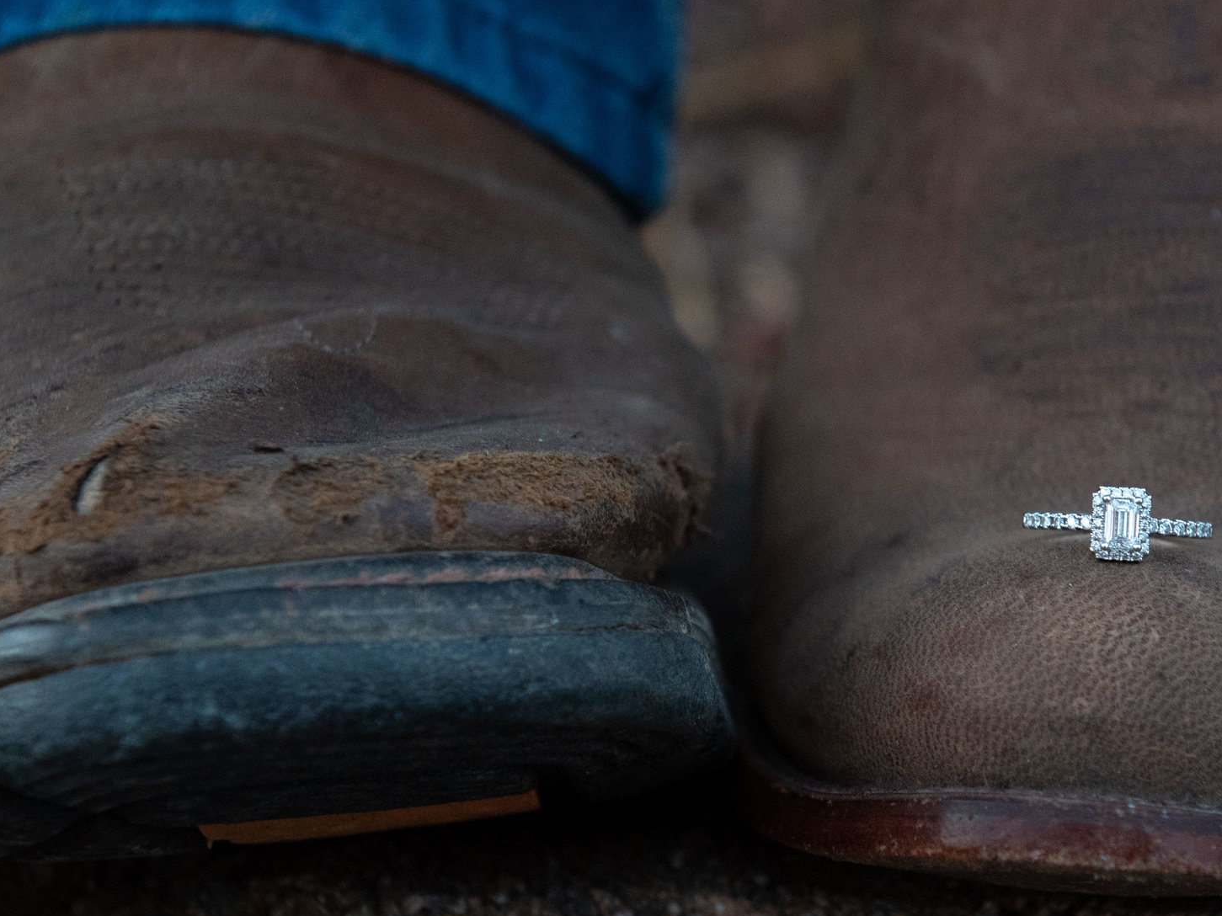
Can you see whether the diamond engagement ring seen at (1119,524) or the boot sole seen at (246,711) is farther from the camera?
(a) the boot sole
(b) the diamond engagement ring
(b) the diamond engagement ring

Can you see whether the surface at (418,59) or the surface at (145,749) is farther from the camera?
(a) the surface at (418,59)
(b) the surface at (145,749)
(a) the surface at (418,59)

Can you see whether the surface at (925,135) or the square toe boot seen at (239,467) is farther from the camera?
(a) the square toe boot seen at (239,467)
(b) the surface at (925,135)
(b) the surface at (925,135)

